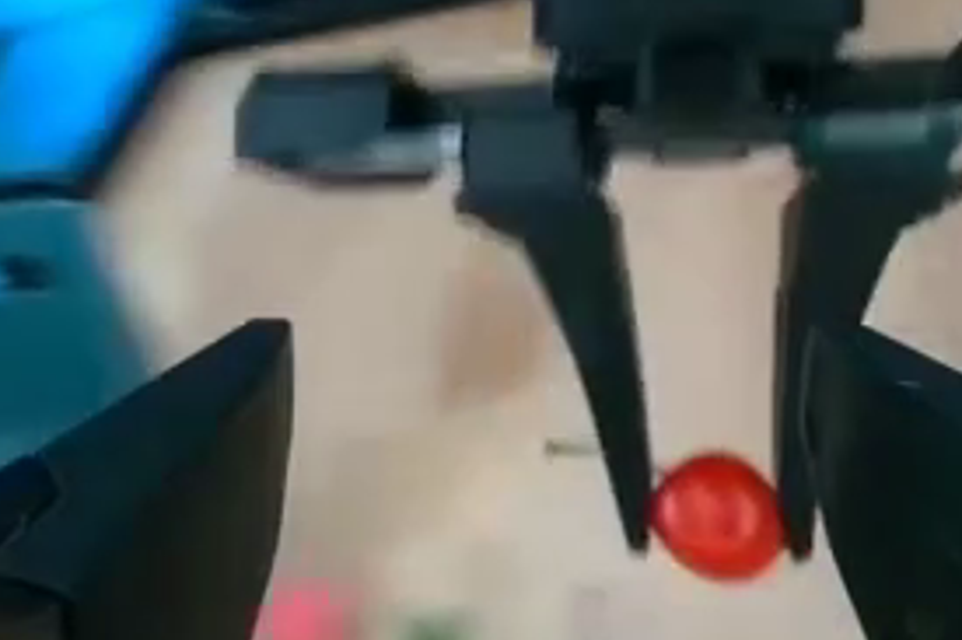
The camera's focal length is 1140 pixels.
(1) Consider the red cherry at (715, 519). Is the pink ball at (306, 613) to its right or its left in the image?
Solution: Left
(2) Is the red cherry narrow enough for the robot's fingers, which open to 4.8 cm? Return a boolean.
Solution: True
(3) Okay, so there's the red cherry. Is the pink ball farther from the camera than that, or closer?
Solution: Farther
